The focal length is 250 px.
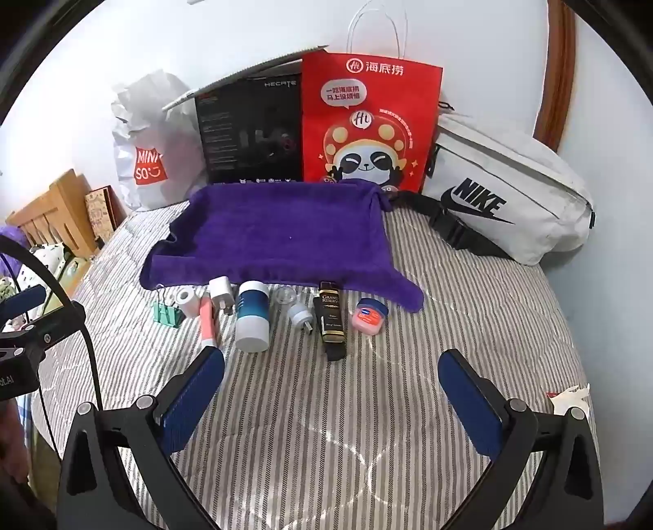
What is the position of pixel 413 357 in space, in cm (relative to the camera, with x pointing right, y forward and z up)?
(8.9, 25.4, -8.8)

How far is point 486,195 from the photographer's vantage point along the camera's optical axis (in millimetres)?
344

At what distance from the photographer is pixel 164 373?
0.23m

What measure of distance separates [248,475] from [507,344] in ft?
1.09

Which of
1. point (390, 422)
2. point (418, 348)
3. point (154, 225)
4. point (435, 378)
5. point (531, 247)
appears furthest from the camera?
point (154, 225)

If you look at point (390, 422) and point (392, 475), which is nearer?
point (392, 475)

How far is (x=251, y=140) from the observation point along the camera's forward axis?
0.41m

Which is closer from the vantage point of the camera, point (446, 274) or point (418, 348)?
point (418, 348)

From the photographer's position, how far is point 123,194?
42.1 cm

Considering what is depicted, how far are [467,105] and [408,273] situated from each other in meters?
0.40

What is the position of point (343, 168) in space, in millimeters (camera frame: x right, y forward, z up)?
(22, 424, 195)

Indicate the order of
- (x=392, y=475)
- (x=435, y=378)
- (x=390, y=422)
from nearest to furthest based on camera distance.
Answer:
1. (x=392, y=475)
2. (x=390, y=422)
3. (x=435, y=378)

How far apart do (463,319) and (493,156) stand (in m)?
0.27

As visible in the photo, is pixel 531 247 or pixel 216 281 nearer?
pixel 216 281

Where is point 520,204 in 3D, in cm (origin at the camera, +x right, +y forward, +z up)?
(30.2, 30.4, 11.6)

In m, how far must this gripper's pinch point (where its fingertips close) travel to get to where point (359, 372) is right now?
0.13

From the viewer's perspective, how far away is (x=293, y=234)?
380mm

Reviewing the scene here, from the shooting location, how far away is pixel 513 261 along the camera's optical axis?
36.5 cm

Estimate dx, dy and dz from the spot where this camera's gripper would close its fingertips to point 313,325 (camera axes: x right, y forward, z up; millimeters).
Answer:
(-22, 151, -19)

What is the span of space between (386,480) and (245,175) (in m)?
0.54

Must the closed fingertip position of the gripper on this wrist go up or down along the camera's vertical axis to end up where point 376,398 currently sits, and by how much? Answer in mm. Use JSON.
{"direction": "down", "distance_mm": 84}

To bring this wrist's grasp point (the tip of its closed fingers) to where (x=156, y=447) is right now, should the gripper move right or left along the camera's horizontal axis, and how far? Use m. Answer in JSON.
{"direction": "left", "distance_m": 0.049}

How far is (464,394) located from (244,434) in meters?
0.20

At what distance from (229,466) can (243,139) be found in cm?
50.4

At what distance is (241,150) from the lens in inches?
16.64

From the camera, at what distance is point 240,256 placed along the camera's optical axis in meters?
0.35

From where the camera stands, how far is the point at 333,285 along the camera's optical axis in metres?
0.30
